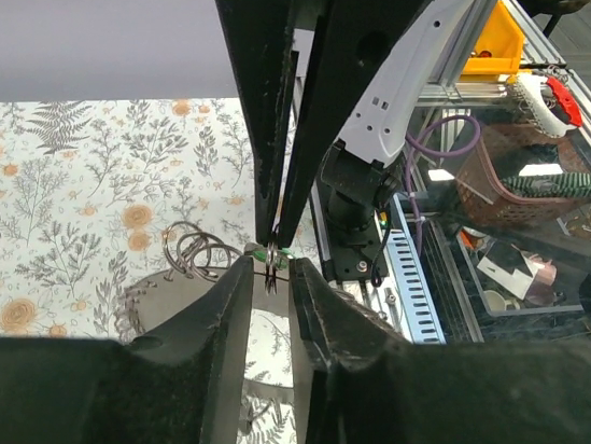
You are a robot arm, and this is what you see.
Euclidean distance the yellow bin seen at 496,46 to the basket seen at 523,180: 32.5 centimeters
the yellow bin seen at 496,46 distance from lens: 83.9 centimeters
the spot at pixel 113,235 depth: 54.5 centimeters
